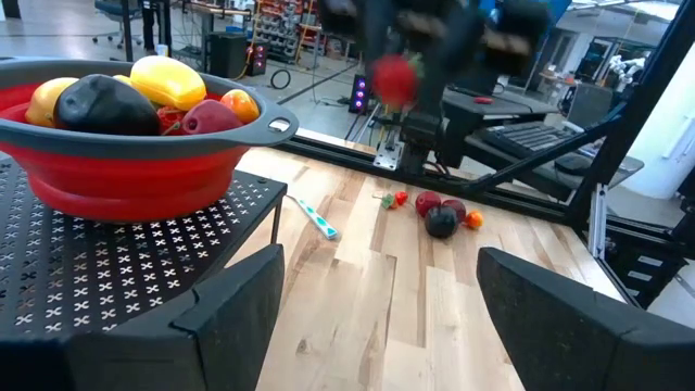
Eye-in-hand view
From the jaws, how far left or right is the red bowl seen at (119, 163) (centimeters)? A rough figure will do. Measured sideways from the fingers, the position of the red bowl seen at (119, 163) is 13 cm left.
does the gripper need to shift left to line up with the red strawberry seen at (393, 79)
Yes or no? No.
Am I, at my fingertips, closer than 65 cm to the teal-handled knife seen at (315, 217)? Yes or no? Yes.
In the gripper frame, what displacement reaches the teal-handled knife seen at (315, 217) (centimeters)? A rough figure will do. The fingertips will meet the teal-handled knife seen at (315, 217) after a gripper-frame move of 6 cm left, 12 cm down and 32 cm forward.
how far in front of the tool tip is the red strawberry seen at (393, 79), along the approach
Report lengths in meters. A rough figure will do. Along where the gripper points, the separation between its tips and the red strawberry seen at (393, 79) is 0.14 m.
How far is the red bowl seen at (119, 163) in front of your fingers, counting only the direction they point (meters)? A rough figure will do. The red bowl seen at (119, 163) lies ahead of the gripper tips, along the gripper axis, by 0.08 m.
